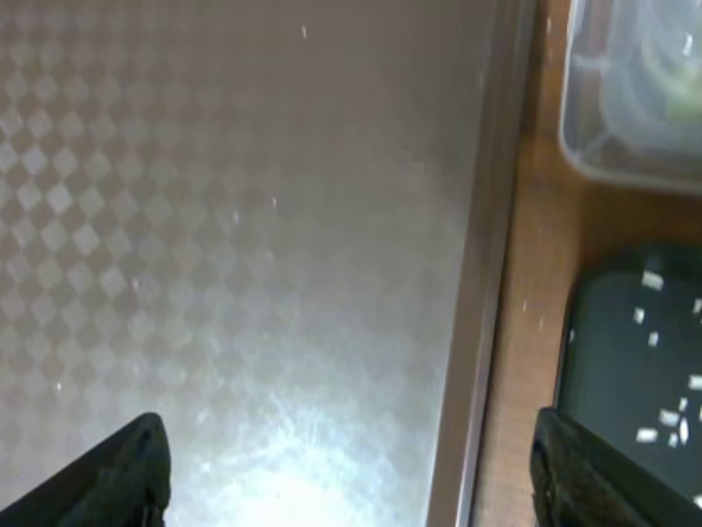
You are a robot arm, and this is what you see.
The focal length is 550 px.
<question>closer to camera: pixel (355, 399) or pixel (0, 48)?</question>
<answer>pixel (355, 399)</answer>
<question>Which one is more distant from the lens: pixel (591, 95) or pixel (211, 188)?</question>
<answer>pixel (211, 188)</answer>
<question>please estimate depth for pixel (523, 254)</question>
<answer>21 cm</answer>
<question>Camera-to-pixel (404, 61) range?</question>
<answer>22 cm</answer>
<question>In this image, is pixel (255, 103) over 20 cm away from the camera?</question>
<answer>yes</answer>
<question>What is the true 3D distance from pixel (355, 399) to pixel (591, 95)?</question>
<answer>15 cm</answer>
